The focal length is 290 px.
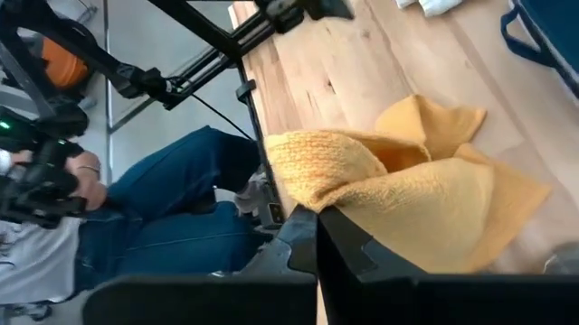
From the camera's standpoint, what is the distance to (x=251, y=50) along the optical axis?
28.63 inches

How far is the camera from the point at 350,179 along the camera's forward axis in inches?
4.29

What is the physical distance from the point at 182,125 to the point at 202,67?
1191 mm

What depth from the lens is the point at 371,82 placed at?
21.71 inches

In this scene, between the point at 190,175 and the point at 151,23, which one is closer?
the point at 190,175

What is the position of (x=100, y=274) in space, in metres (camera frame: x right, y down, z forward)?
(-0.493, 0.300, 0.761)

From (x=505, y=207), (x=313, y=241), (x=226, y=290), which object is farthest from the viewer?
(x=505, y=207)

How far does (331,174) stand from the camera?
0.343 feet

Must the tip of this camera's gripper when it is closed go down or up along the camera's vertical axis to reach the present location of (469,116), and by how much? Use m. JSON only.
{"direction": "up", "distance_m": 0.087}

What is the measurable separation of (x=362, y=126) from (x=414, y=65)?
0.458 feet

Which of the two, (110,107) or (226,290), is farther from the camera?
(110,107)

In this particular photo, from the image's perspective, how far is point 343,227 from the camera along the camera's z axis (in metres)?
0.077

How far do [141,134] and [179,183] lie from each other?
1563 millimetres

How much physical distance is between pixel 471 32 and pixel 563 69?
6.66 inches

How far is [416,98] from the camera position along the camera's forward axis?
485 millimetres

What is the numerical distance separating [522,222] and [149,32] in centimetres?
269.9

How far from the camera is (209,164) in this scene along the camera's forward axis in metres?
0.794

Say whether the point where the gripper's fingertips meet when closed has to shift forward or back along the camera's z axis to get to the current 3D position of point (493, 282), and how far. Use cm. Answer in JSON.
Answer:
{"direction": "back", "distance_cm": 7.5}

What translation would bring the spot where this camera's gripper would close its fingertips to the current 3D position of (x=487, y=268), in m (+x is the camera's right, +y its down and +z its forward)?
(0.267, 0.132, 0.296)

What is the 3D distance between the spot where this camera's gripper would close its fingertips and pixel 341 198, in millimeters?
14

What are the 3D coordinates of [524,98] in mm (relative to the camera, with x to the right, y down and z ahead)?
(344, -91, 423)

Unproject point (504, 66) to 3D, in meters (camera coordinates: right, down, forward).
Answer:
(0.331, -0.145, 0.444)

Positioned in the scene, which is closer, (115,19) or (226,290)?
(226,290)

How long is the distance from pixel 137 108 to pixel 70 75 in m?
0.843

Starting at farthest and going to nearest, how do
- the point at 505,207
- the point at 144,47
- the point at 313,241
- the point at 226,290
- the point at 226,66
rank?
the point at 144,47
the point at 226,66
the point at 505,207
the point at 313,241
the point at 226,290

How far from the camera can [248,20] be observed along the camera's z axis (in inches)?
27.85

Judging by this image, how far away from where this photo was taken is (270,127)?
652 millimetres
